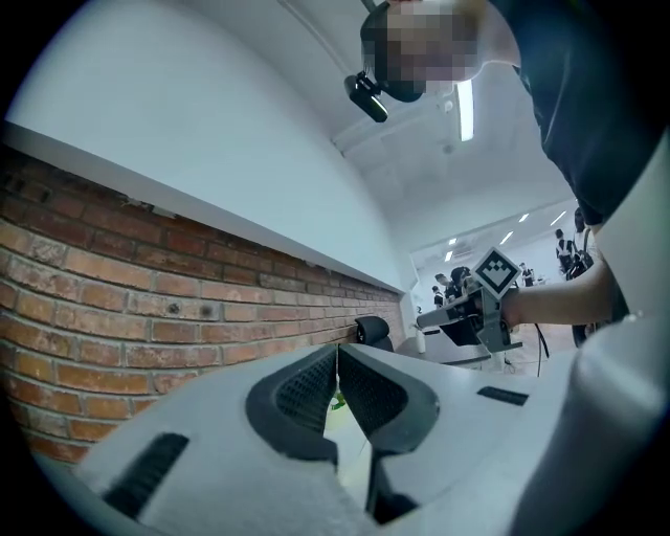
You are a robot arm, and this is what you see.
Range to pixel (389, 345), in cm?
105.4 centimetres

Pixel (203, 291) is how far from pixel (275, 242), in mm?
271 millimetres

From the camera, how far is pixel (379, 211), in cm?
240.0 centimetres

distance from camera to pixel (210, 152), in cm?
30.8 centimetres

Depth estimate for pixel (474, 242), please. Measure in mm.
4004 millimetres

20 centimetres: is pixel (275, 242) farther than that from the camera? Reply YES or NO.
YES

